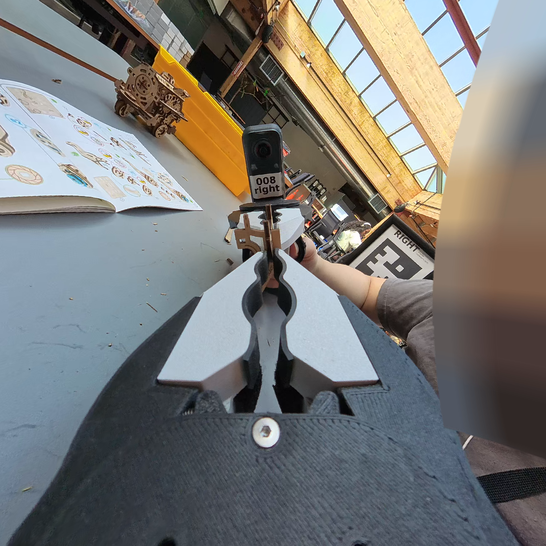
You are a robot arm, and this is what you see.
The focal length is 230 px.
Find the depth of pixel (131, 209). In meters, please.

0.21 meters

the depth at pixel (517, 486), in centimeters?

19 centimeters

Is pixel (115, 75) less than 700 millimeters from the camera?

yes

